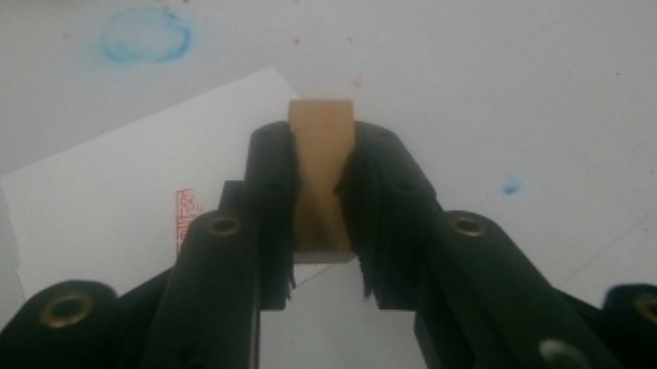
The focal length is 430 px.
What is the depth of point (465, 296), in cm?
6.0
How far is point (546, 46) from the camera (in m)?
0.275
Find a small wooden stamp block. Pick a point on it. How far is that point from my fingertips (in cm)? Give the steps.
Where the fingertips would meet: at (318, 179), depth ~ 11.2 cm
Small wooden stamp block: at (318, 169), depth ~ 10.1 cm
Forward = object depth - fingertip depth = 10.1 - 11.2 = -1.1 cm
Right of the fingertips ~ -0.1 cm
Down from the fingertips ~ -0.3 cm
Straight-line distance = sqrt(forward**2 + right**2 + down**2) = sqrt((-1.1)**2 + (-0.1)**2 + (-0.3)**2) = 1.1 cm
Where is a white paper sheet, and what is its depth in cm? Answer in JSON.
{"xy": [112, 197], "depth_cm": 18.9}
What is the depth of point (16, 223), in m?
0.179
